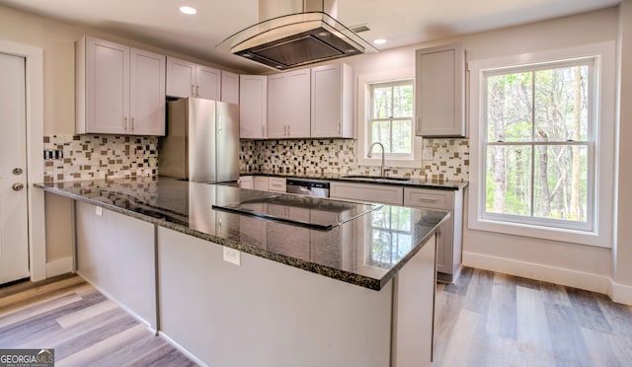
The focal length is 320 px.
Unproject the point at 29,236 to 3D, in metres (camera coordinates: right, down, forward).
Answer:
(-2.59, 0.48, 2.90)

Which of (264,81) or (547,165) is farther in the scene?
(264,81)

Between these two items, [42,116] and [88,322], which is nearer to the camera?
[88,322]

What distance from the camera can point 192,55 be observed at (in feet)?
13.3

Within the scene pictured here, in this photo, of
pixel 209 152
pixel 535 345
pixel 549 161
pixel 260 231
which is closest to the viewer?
pixel 260 231

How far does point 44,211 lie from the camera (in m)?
2.94

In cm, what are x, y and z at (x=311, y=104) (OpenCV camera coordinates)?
(-6, -98, 398)

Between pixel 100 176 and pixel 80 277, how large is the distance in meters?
1.01

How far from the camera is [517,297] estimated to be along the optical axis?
2.61 meters

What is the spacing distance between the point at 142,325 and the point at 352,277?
6.29 feet

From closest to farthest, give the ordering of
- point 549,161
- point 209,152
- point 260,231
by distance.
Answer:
point 260,231 → point 549,161 → point 209,152

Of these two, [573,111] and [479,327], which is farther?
[573,111]

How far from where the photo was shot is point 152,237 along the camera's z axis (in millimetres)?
1887

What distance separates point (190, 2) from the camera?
2621mm

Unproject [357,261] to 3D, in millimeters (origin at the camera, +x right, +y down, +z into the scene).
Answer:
(118, 221, 904)

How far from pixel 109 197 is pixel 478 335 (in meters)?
2.49

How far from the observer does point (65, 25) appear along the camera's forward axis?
9.86 ft

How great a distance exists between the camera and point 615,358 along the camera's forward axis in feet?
5.98

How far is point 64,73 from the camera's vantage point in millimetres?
2996

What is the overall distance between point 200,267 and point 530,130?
3170 millimetres

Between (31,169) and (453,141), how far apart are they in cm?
401

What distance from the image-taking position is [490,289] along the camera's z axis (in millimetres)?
2756

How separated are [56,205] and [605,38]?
16.6 feet
